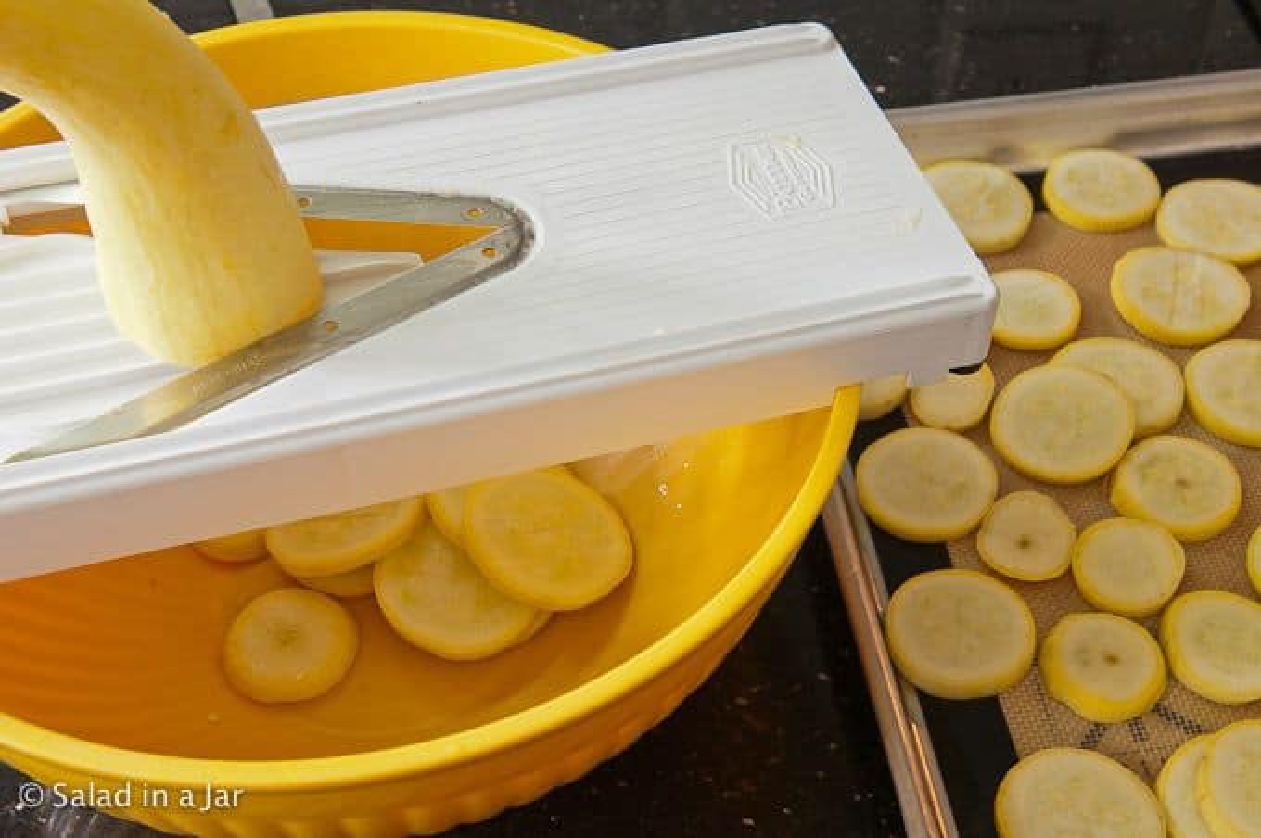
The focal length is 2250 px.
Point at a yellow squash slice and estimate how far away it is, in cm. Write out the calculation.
Pixel: (546, 540)
Edge pixels: (464, 508), (629, 571)
Span in the image = √((629 − 464)² + (571 − 508)²) = 177 px
Real span ≈ 5.6 cm
Distance from the camera = focal length × real span ÷ span in the image = 2250 × 5.6 ÷ 177 = 71.2 cm
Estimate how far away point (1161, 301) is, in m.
0.837
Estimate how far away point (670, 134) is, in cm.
67.1
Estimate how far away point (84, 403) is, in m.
0.617
